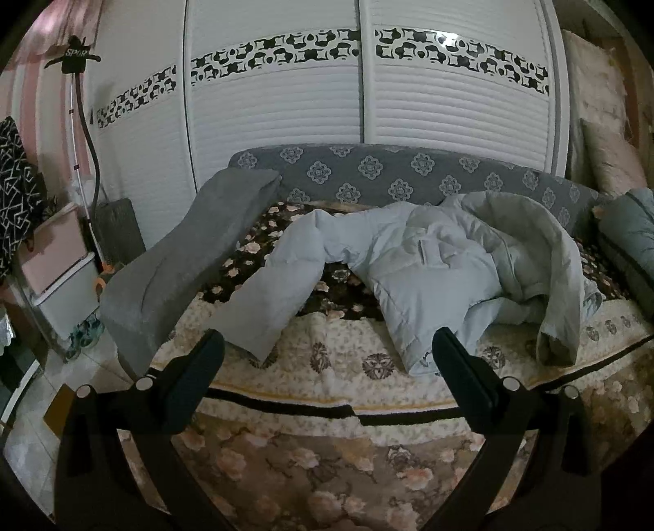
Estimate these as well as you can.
[request] how far away is the spot at [422, 408] from the camera in this shot
Use a full sentence.
[reply] In camera coordinates, the spot at [422, 408] has a depth of 11.7 inches.
[request] how far away is the spot at [332, 398] from the camera in this shot
Use a full sentence.
[reply] Measured from the camera, the spot at [332, 398] is 12.6 inches away.
[request] Which is closer to the camera if you compare the spot at [168, 330] and the spot at [165, 384]? Use a full sentence.
[reply] Between the spot at [168, 330] and the spot at [165, 384], the one that comes first in depth is the spot at [165, 384].
[request] Could you tell me how far apart the spot at [285, 348] and the spot at [307, 277] really are? Use a full sentence.
[reply] As the crow flies, the spot at [285, 348] to the spot at [307, 277] is 6.0 inches.
[request] When you look at this photo, can you tell me which of the two, the spot at [307, 277] or the spot at [285, 348], is positioned farther away from the camera that took it? Use a full sentence.
[reply] Measured from the camera, the farther of the spot at [307, 277] and the spot at [285, 348] is the spot at [307, 277].
